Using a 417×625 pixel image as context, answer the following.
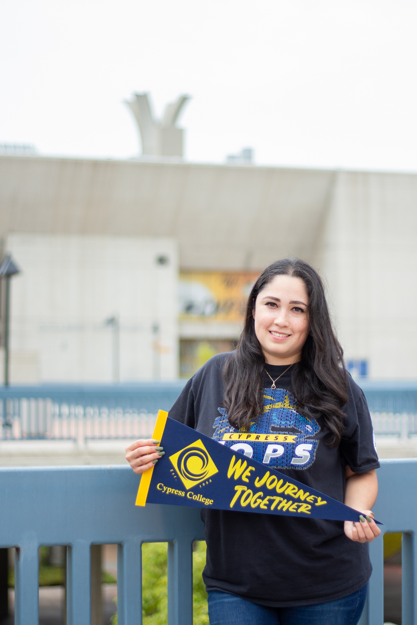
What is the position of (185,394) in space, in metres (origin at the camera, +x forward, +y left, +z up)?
(2.27, 0.09, -0.32)

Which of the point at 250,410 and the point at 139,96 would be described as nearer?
the point at 250,410

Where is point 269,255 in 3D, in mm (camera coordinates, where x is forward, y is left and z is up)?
(38281, -4043, 3731)

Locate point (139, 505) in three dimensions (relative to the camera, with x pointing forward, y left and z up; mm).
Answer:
(2078, 247, -690)

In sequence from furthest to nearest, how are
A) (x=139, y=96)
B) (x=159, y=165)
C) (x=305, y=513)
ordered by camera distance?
1. (x=139, y=96)
2. (x=159, y=165)
3. (x=305, y=513)

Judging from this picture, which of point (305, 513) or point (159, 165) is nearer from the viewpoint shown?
point (305, 513)

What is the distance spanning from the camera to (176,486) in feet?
6.89

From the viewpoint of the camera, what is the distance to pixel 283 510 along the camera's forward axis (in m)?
1.99

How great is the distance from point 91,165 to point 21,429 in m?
24.2

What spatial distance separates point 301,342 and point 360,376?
34356 millimetres

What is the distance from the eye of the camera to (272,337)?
2195 millimetres

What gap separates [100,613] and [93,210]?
1079 inches

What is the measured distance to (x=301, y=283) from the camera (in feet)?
7.30

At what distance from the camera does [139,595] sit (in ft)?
7.32

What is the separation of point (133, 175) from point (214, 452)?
3291 centimetres

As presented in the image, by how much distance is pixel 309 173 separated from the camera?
35.2 metres

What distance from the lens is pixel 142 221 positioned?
35.5m

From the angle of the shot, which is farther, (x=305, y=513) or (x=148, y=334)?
(x=148, y=334)

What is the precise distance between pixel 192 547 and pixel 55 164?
3262 cm

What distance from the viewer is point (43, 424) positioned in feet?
39.0

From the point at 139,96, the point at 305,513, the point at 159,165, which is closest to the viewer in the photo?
the point at 305,513

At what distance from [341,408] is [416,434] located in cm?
1034

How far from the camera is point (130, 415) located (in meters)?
11.6
